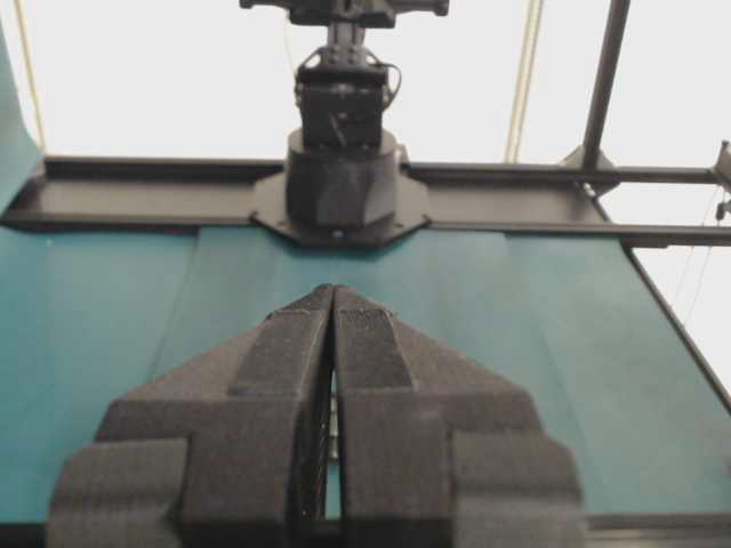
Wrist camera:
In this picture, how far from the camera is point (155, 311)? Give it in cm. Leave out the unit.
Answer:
59.5
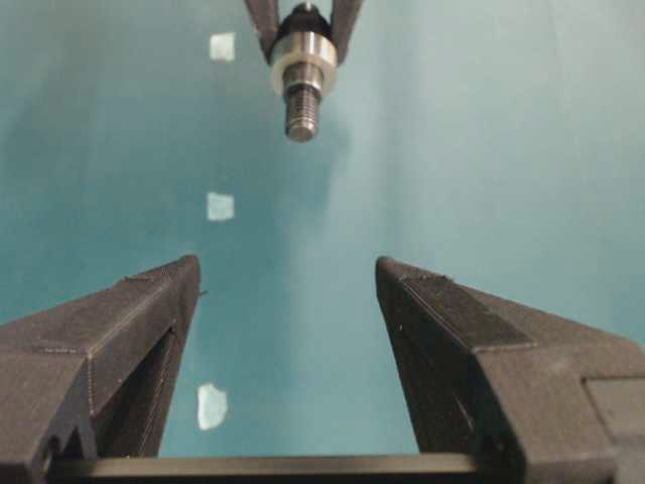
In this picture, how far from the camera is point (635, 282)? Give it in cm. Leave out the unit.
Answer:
28.7
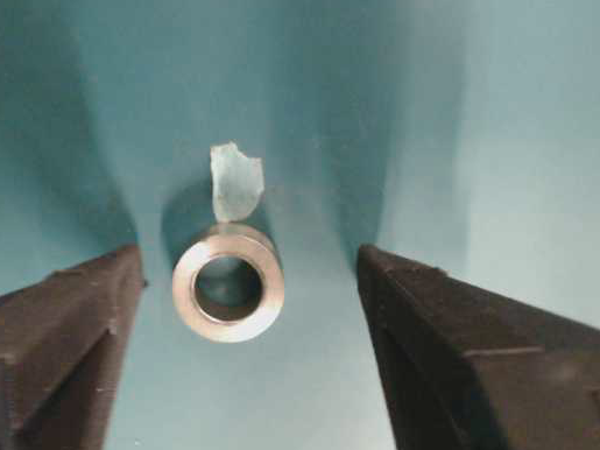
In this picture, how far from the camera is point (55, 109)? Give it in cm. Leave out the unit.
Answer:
16.0
